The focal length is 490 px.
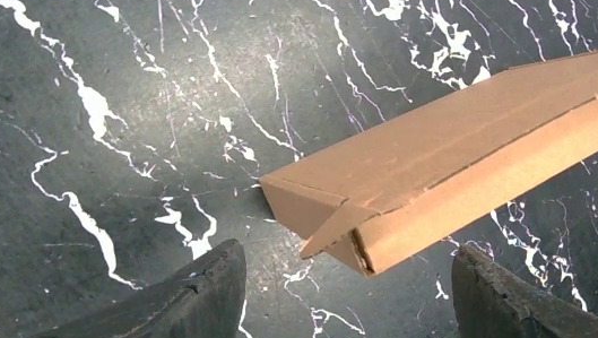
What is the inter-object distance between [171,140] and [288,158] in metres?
0.07

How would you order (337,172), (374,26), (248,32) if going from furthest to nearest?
1. (374,26)
2. (248,32)
3. (337,172)

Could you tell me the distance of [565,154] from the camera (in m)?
0.19

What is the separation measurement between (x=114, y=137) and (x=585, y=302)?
0.37m

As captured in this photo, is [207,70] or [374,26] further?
[374,26]

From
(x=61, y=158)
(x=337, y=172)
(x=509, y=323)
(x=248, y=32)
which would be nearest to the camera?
(x=509, y=323)

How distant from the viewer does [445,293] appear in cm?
33.4

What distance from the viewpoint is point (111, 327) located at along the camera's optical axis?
0.08 m

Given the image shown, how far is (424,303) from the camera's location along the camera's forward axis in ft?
1.08

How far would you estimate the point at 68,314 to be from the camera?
27.2 centimetres

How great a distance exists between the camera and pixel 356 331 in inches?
12.46

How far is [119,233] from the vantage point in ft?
0.91

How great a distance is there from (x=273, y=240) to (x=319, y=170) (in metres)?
0.07

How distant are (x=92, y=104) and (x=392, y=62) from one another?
0.18m

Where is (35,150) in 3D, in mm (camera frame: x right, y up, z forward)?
(-134, 9, 267)

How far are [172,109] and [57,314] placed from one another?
0.13m

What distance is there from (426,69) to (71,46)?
0.697 ft

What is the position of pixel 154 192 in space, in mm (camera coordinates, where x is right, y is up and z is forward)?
(-80, -14, 283)

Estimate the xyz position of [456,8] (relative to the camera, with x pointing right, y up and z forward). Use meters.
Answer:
(0.109, 0.111, 0.333)

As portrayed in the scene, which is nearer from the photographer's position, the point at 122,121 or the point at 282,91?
the point at 122,121

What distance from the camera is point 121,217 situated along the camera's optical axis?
0.28 meters

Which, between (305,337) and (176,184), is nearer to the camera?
(176,184)

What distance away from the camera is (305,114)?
0.30 meters
